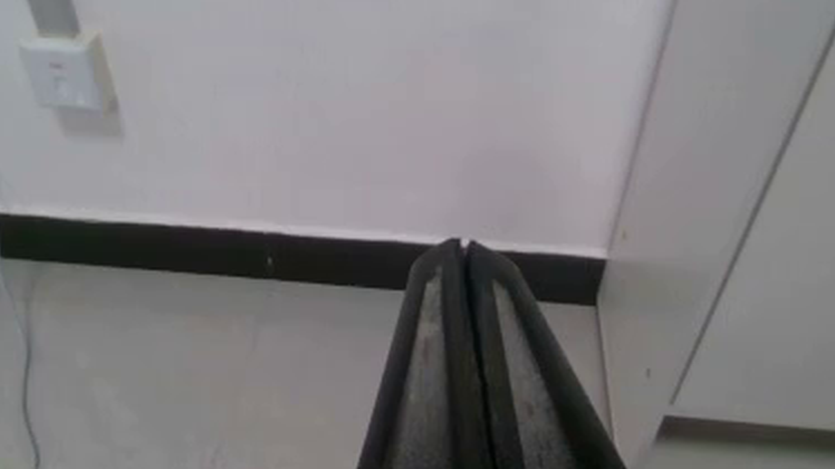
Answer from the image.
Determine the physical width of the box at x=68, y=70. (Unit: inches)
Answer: 2.8 in
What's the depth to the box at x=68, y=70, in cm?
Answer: 63.1 cm
